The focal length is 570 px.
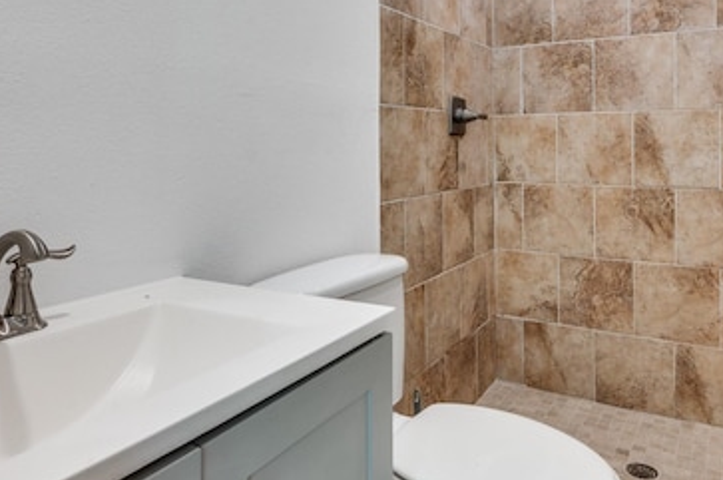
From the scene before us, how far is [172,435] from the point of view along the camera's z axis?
1.86 feet

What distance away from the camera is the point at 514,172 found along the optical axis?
2501 millimetres

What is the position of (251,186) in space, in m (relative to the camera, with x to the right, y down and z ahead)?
(-0.24, -0.13, 1.29)

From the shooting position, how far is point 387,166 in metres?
1.77

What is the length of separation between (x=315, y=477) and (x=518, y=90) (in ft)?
6.79

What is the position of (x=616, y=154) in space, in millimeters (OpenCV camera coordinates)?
(1045, -353, 2261)

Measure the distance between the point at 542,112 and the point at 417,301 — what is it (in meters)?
1.05

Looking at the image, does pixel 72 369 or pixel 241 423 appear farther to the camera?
pixel 72 369

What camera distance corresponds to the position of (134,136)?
1.03 m

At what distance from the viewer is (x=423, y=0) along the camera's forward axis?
1.91m

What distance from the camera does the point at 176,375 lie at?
0.89m

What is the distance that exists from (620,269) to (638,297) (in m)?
0.13

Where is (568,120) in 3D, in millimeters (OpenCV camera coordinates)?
(881, -510, 2342)

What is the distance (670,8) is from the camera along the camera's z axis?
208cm

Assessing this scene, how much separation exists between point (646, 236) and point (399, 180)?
112 centimetres

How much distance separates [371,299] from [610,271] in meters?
1.41

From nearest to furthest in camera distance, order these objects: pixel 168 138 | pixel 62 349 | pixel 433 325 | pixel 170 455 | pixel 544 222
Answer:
pixel 170 455 < pixel 62 349 < pixel 168 138 < pixel 433 325 < pixel 544 222

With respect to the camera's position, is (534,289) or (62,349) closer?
(62,349)

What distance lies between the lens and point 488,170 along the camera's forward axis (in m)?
2.51

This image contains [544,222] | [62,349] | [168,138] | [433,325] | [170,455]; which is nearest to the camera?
[170,455]

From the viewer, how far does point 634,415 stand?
92.3 inches

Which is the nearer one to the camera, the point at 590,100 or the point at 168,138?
the point at 168,138

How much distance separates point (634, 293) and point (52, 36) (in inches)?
86.4
